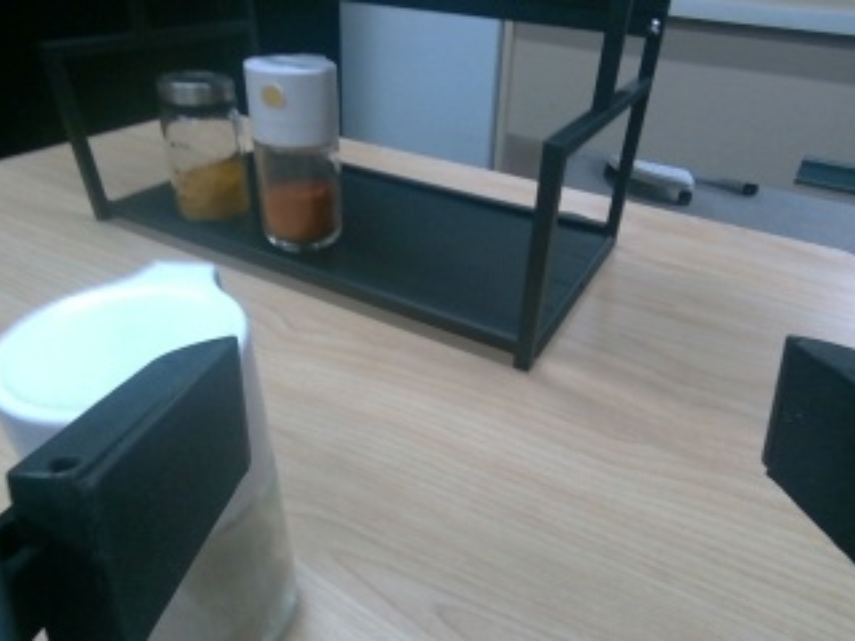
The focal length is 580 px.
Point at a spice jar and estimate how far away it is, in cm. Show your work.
Pixel: (289, 81)
Edge pixels: (288, 54), (305, 249)
Size in the image = sqrt((305 - 288)**2 + (249 - 54)**2) = 196 px
True size ~ 14.7 cm
Distance = focal length * true size / size in the image = 580 * 14.7 / 196 = 43.5 cm
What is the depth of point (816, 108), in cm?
142.6
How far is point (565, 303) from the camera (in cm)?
43.5
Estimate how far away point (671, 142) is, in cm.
162.0
